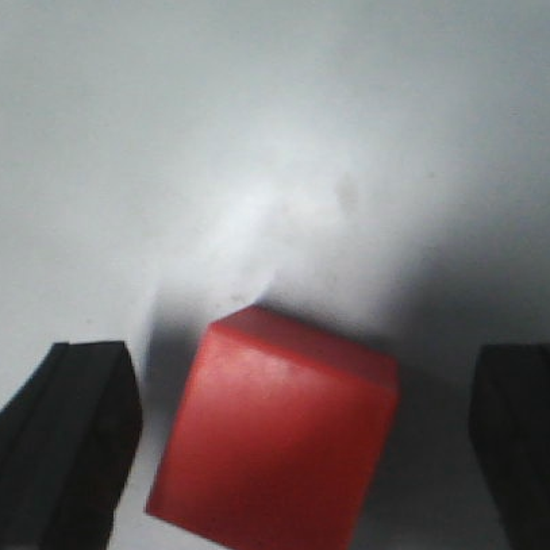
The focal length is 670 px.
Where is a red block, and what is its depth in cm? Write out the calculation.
Pixel: (288, 404)
Edges: (179, 405), (371, 473)
Size in the image = sqrt((371 - 179)**2 + (473 - 405)**2) = 204 px
Physical size ~ 3.3 cm
Depth = focal length * physical size / size in the image = 670 * 3.3 / 204 = 10.8 cm
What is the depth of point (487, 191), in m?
0.142
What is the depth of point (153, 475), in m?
0.148
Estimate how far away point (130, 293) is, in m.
0.149
